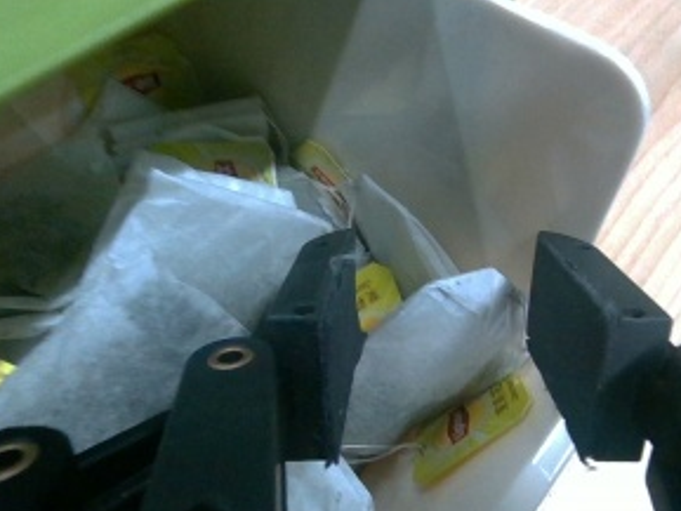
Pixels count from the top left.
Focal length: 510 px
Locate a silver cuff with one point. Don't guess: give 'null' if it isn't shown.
null
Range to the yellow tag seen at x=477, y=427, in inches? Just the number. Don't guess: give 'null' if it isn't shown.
4.2
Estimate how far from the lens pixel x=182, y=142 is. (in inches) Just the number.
5.7
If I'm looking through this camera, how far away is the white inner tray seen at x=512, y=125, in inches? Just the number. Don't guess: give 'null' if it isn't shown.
3.4
